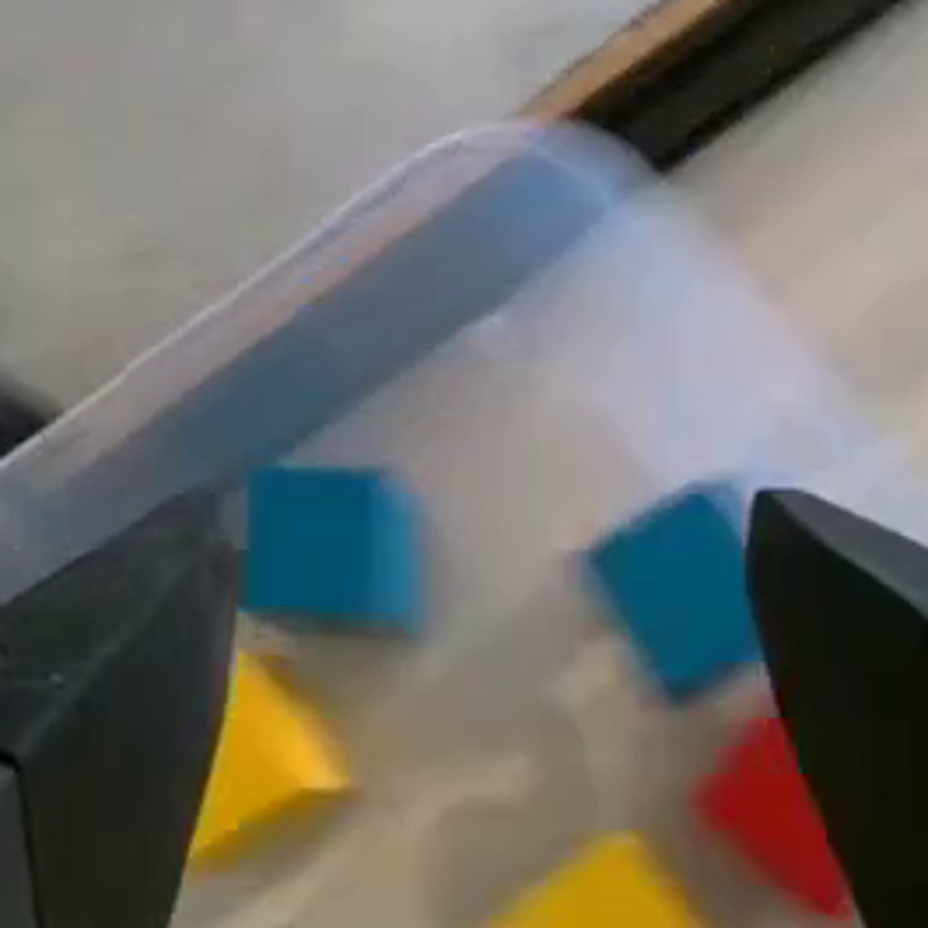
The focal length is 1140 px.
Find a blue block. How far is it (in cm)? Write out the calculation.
Position in the image: (330, 569)
Edges: (331, 621), (341, 471)
Apparent span = √((341 - 331)² + (621 - 471)²) = 150 px
Real span ≈ 2.9 cm
Distance = focal length × real span / apparent span = 1140 × 2.9 / 150 = 22.0 cm
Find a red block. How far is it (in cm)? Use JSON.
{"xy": [758, 807], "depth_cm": 18.5}
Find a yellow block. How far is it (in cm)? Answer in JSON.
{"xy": [604, 919], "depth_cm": 18.3}
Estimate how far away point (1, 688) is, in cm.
6.7
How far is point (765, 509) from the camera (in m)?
0.102
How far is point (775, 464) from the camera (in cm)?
23.2
